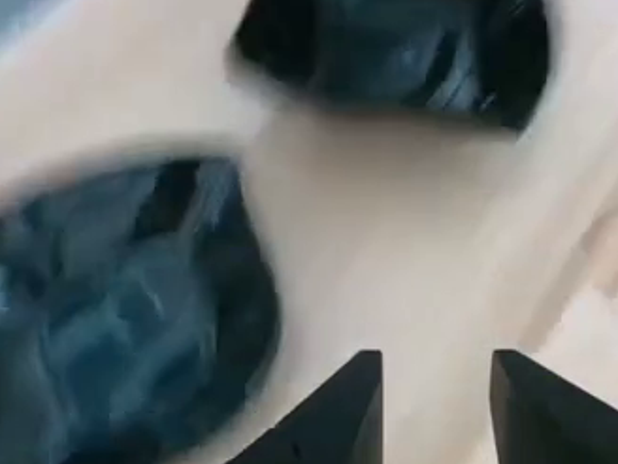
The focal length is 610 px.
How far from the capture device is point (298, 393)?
0.550 ft

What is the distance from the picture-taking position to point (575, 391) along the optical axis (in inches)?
3.22

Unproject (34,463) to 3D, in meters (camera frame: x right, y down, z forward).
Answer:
(-0.062, 0.053, 0.144)

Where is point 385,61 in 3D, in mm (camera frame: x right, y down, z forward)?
(22, -48, 174)

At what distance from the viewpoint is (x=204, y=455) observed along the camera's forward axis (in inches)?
6.28

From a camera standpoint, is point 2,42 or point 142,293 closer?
point 142,293

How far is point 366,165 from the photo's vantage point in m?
0.194

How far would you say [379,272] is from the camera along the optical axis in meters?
0.180

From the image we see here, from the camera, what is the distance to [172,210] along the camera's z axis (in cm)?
16.8

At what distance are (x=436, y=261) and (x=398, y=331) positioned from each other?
0.025 m

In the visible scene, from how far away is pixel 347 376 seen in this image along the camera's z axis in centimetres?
9.2

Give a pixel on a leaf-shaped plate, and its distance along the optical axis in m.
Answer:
(89, 315), 0.156 m

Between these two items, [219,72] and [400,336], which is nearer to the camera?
[400,336]

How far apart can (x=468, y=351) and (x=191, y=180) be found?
0.091 meters

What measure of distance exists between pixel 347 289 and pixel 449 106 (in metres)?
0.060

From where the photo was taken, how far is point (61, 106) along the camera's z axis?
0.676 ft

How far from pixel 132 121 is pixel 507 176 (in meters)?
0.120

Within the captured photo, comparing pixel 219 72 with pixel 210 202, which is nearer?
pixel 210 202
